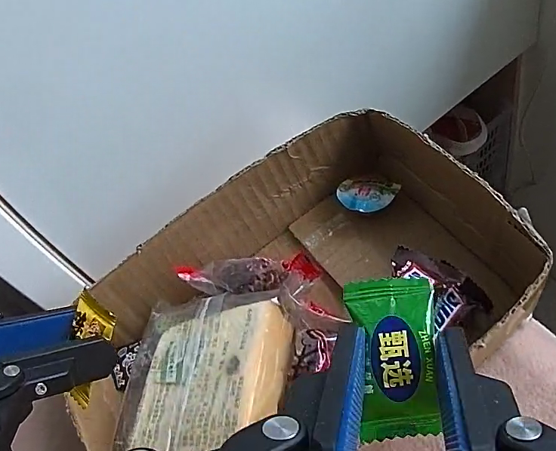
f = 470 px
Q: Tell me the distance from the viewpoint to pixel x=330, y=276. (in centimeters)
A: About 29.7 cm
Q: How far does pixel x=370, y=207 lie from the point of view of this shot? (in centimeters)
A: About 29.3 cm
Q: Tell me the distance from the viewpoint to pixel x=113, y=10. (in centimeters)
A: About 25.7 cm
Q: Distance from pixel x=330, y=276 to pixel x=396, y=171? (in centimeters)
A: About 8.8 cm
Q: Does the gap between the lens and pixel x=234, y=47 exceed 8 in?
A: Yes
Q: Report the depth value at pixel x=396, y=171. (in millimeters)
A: About 316 mm
